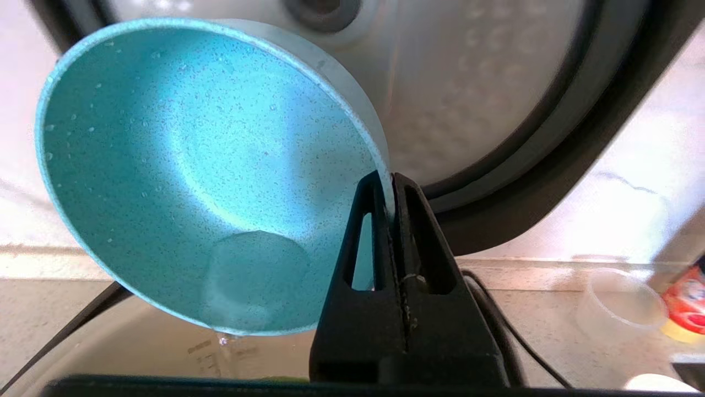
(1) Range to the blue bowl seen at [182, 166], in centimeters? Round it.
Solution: 16 centimeters
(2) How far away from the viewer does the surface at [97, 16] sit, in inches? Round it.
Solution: 6 inches
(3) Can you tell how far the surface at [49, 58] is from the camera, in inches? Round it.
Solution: 11 inches
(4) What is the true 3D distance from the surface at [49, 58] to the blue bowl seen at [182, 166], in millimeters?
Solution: 227 millimeters
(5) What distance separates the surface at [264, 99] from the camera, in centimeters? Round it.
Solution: 15 centimeters
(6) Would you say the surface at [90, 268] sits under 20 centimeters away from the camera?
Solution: Nope
